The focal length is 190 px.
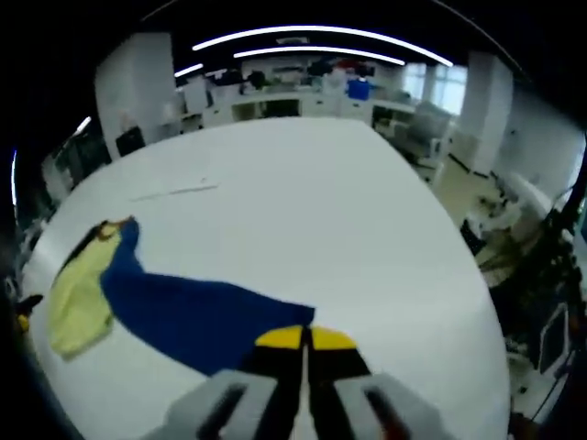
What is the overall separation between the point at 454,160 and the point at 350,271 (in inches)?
171.89

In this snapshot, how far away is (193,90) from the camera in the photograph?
1.497m

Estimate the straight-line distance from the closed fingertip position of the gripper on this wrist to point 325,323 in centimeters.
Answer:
5.8

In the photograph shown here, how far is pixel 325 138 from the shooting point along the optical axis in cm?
54.2

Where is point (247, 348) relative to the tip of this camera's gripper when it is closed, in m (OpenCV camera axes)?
(-0.064, 0.052, 0.029)

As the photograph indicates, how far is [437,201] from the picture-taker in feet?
1.045

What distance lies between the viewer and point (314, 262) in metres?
0.228

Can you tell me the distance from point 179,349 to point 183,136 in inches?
40.30

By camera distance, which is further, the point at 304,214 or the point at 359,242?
the point at 304,214

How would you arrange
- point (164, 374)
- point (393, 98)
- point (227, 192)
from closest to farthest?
1. point (164, 374)
2. point (227, 192)
3. point (393, 98)

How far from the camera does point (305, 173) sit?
0.376 m

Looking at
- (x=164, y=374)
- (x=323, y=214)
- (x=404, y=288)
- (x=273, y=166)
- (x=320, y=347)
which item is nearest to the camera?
(x=320, y=347)

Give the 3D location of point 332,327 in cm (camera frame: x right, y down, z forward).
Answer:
(3.0, 8.9, 17.2)

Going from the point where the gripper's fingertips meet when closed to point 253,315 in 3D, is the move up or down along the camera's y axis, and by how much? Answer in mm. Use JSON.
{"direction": "down", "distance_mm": 25}

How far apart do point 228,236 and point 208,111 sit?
2262mm

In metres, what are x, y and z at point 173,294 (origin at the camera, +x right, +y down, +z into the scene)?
(-0.156, 0.071, 0.190)

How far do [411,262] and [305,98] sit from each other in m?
2.144

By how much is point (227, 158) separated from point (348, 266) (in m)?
0.430

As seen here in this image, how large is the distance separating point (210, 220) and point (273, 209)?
0.105 meters

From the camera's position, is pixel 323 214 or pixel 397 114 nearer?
pixel 323 214

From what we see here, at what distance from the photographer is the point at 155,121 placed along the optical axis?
1.763 m

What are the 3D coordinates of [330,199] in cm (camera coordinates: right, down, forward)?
(4.8, -6.2, 31.4)

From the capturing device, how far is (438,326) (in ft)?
0.517

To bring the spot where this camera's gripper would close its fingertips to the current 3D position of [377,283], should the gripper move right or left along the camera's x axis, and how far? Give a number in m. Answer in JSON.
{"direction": "right", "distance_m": 0.075}

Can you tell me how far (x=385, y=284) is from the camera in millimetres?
202

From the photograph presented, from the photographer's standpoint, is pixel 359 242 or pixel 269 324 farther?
pixel 359 242

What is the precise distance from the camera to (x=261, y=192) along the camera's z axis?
0.332m
